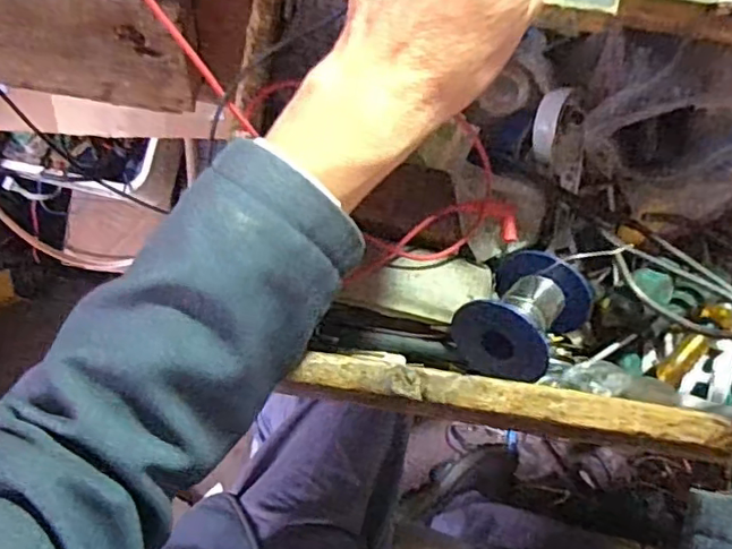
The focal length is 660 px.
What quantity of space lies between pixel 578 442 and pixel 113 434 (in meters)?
0.873

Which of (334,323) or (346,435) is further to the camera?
(346,435)

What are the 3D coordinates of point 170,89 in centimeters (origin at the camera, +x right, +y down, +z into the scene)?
(-14.9, -13.9, 48.7)

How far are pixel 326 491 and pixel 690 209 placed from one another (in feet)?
1.143

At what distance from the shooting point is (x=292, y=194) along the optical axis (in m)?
0.294

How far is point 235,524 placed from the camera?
53.0cm

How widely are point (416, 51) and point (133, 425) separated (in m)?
0.212

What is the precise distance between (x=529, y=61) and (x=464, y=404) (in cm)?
25.8

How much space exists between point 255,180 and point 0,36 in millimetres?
289

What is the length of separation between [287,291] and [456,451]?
2.788ft

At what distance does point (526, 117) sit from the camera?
525 millimetres

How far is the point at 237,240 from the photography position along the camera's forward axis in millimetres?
293

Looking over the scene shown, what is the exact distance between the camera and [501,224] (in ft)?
1.584

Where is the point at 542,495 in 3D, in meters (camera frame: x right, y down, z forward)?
(0.252, 0.330, 1.022)

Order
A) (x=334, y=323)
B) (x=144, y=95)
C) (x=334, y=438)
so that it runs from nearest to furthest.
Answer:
(x=334, y=323), (x=144, y=95), (x=334, y=438)

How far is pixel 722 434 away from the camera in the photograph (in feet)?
1.301

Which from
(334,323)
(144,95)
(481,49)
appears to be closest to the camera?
(481,49)

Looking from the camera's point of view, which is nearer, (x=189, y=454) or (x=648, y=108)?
(x=189, y=454)

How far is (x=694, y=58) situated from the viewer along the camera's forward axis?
491mm

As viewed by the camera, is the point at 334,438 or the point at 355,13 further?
the point at 334,438

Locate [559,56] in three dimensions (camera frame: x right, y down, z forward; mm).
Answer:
(132, -155, 512)

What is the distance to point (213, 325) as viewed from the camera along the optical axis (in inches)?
11.74

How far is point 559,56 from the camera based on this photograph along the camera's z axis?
1.680 feet
